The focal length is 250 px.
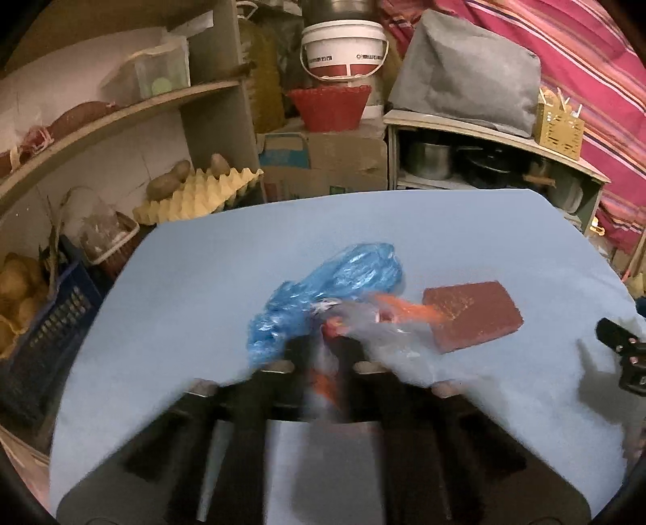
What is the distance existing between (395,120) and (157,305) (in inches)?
25.36

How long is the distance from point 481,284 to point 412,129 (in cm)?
52.7

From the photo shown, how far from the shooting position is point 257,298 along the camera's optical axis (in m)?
0.22

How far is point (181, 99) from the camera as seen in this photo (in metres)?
0.41

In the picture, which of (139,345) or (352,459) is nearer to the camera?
(352,459)

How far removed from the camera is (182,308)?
0.22 m

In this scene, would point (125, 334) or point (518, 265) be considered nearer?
point (125, 334)

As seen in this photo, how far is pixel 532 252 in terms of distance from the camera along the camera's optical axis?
22.5 centimetres

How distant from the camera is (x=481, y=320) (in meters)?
0.16

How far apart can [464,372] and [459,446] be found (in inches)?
5.04

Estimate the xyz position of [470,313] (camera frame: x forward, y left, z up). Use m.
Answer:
(0.169, -0.116, -0.044)

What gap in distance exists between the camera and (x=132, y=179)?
0.51 m

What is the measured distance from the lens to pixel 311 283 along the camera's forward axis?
0.18m

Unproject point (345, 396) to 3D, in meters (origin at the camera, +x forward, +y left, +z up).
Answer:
(0.071, -0.007, -0.045)

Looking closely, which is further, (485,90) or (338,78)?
(338,78)

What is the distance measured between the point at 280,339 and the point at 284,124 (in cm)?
78.6

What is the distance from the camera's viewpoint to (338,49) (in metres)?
0.59

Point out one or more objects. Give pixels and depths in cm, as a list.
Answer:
- crumpled blue plastic bag (334, 286): 18.1 cm
- dark red flat packet (472, 315): 16.6 cm
- white bucket (343, 48): 58.4 cm
- blue table (242, 258): 26.4 cm
- red basket (329, 107): 55.4 cm
